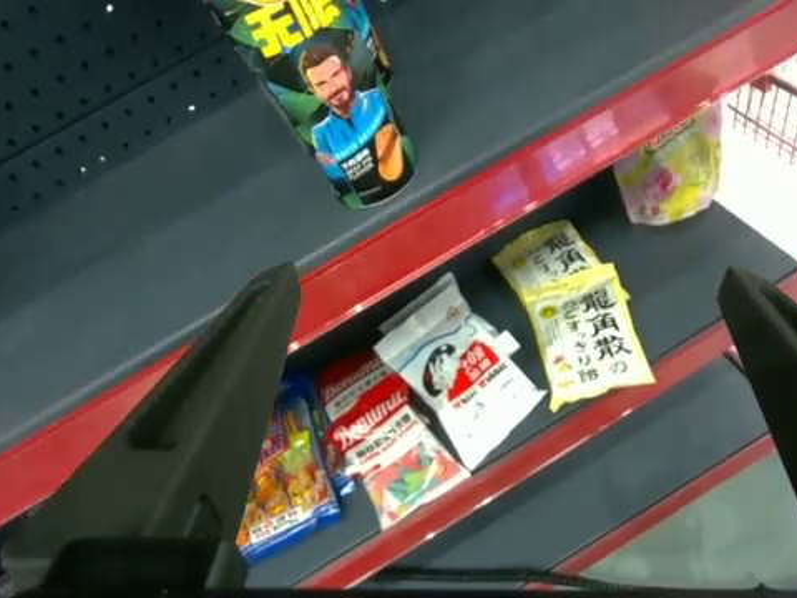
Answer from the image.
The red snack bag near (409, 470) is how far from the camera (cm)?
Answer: 69.9 cm
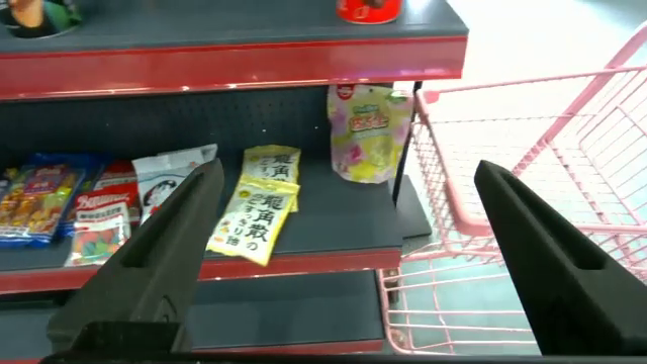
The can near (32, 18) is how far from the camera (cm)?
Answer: 30.9 cm
